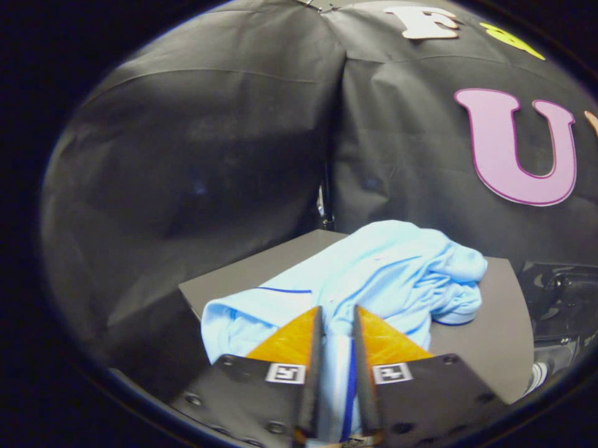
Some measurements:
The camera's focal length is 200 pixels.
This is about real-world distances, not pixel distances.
Point [397, 356] and point [344, 103] are 492 millimeters apart.
Looking through the camera, point [242, 110] is about 259 millimeters away.
The camera sees point [496, 175] at a depth of 256 millimeters.
From the viewpoint of this photo, point [397, 356] is 65 millimeters away.
A straight line from point [174, 205] to point [496, 175] would be 575 millimeters long.
The camera is separated from point [174, 205] by 252 millimeters.
